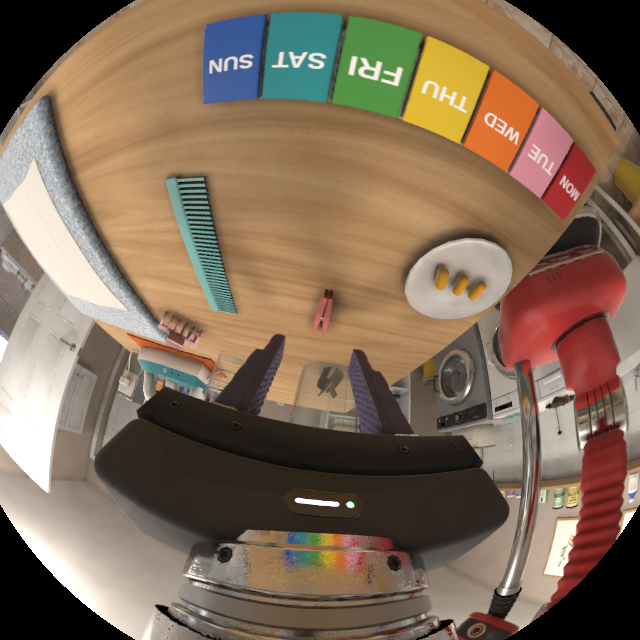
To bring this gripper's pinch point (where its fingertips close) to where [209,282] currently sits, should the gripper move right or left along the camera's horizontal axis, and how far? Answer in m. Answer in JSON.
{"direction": "left", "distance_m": 0.114}

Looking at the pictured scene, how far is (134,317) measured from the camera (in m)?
0.29

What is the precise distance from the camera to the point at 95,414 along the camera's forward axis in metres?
1.53

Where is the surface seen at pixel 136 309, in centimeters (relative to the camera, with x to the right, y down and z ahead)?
(-28.8, -1.6, 26.7)

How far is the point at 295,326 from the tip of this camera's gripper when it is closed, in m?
0.08

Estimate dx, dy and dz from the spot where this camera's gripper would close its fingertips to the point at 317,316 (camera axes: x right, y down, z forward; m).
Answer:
(0.000, -0.035, 0.021)

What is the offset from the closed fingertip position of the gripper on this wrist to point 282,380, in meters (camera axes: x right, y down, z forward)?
(-0.083, 0.106, 0.283)

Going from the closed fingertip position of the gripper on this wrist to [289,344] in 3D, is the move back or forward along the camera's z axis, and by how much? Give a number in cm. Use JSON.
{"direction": "forward", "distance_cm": 11.3}

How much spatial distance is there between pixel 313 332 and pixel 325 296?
67 mm

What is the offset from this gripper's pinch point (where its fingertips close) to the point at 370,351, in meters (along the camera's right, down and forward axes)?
(0.073, 0.012, 0.097)

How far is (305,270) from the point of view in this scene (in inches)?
7.42

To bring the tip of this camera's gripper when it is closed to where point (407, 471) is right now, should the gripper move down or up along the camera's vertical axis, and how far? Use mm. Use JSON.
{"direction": "down", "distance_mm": 17}

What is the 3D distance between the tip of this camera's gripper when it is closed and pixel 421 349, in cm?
15.9

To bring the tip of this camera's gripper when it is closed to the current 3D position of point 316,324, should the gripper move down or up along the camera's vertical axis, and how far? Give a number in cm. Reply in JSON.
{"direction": "up", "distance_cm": 2.7}

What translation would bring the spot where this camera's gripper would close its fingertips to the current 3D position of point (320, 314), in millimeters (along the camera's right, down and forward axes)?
(3, -37, 17)

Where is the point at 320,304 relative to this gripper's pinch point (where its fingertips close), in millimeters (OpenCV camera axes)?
(3, -46, 4)

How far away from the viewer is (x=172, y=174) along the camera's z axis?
0.371 ft

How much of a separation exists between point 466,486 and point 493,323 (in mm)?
1632

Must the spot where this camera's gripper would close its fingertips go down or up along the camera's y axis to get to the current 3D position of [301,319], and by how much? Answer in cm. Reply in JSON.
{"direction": "up", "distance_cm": 3.2}

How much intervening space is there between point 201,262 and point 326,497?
0.687 ft
